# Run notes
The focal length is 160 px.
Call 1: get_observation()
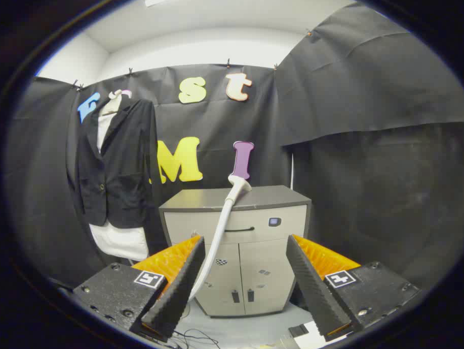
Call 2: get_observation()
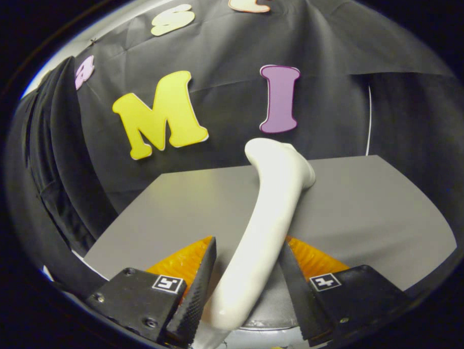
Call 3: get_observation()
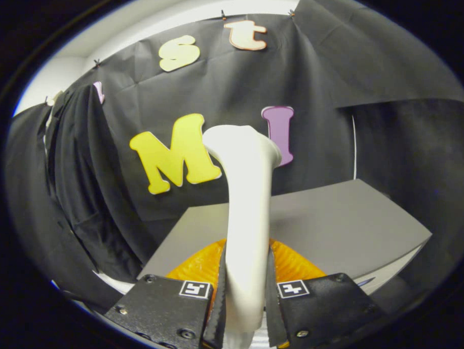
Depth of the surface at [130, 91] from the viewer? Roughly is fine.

58 centimetres

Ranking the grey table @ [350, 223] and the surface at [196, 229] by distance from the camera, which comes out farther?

the surface at [196, 229]

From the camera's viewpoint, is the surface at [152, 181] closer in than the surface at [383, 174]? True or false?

false

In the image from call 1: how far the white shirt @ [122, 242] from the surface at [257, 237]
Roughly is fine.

57 centimetres

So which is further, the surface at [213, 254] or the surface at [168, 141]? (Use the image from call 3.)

the surface at [168, 141]

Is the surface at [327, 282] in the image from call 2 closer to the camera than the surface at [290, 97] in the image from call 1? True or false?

true

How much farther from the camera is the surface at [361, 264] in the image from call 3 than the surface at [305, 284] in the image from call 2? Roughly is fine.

7 centimetres

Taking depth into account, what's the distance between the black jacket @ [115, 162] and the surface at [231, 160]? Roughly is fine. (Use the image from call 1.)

74 centimetres

